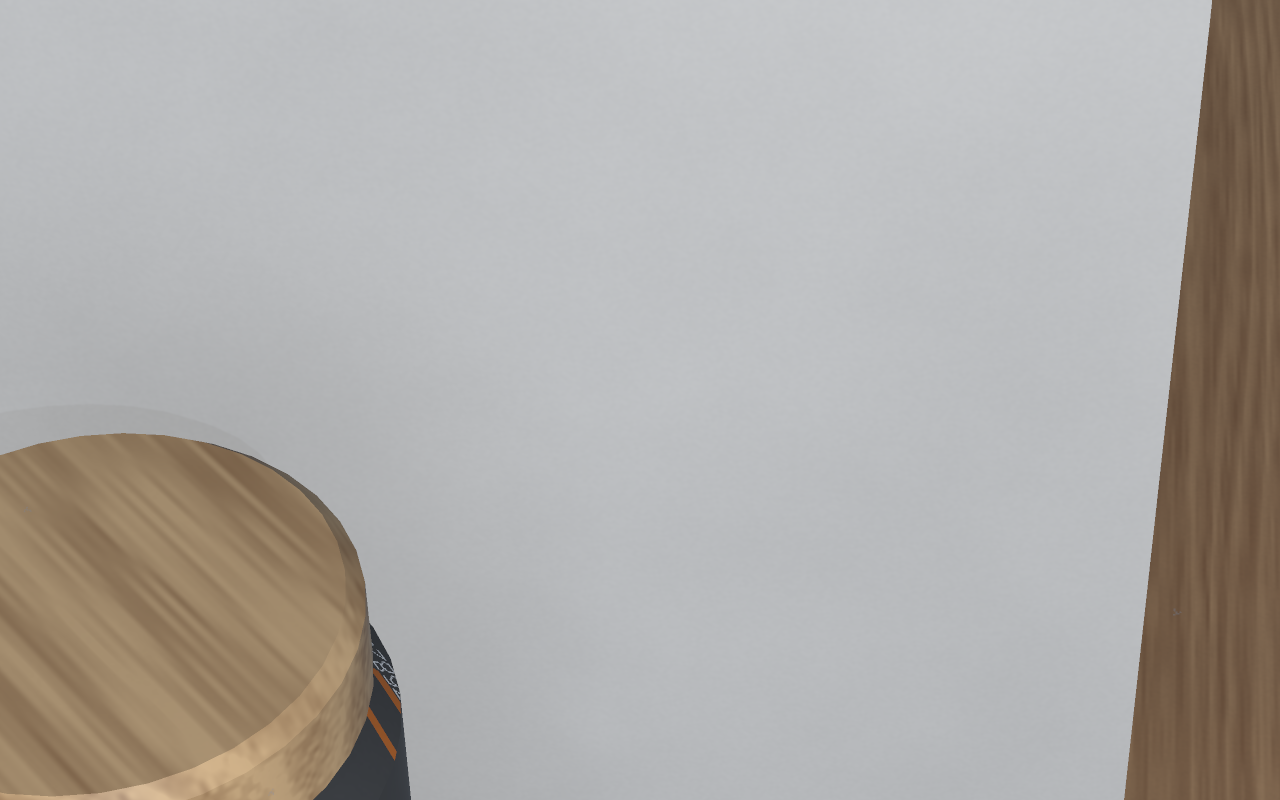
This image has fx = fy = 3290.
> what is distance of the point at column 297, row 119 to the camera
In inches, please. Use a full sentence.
The image puts the point at column 297, row 119 at a depth of 14.8 inches.
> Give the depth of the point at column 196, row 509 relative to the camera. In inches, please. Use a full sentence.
The distance from the camera to the point at column 196, row 509 comes out to 14.4 inches.
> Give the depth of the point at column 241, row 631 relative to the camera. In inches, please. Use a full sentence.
Measured from the camera, the point at column 241, row 631 is 13.8 inches away.
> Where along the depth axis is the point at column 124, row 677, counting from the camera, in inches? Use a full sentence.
The image puts the point at column 124, row 677 at a depth of 13.6 inches.
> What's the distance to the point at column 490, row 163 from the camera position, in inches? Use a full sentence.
The distance from the camera to the point at column 490, row 163 comes out to 14.8 inches.
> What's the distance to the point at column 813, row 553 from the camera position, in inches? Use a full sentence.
Seen from the camera, the point at column 813, row 553 lies at a depth of 16.3 inches.
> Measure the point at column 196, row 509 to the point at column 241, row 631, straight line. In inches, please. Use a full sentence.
distance from the point at column 196, row 509 to the point at column 241, row 631 is roughly 0.8 inches
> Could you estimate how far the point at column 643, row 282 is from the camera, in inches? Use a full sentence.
The depth of the point at column 643, row 282 is 15.2 inches.
